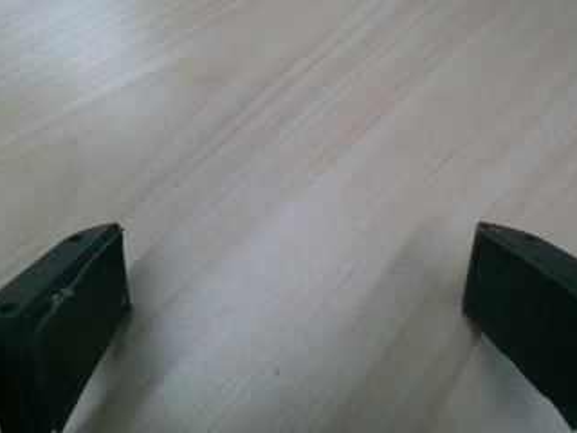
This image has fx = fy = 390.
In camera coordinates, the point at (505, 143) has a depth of 13.7 centimetres.
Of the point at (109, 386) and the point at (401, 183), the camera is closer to the point at (109, 386).
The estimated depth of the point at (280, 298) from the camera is 11.0 centimetres.
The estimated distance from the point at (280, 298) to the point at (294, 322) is 0.7 centimetres.
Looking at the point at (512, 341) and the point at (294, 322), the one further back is the point at (294, 322).
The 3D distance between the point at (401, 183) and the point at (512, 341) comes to 5.9 centimetres.
